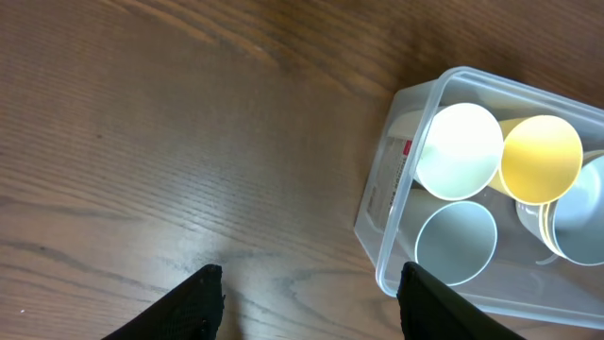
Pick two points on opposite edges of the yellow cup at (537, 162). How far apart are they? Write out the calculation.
Physical span ≈ 7.5 cm
Edge pixels: (530, 204), (545, 116)
Span in the image = √((545 - 530)² + (204 - 116)²) = 89 px
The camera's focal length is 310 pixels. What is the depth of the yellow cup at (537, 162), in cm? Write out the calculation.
Depth = focal length · physical span / span in the image = 310 · 7.5 / 89 = 26.1 cm
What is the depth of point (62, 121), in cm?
27.1
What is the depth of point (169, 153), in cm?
29.2
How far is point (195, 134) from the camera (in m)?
0.292
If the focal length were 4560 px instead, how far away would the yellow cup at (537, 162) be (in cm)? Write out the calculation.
Depth = focal length · physical span / span in the image = 4560 · 7.5 / 89 = 384.3 cm
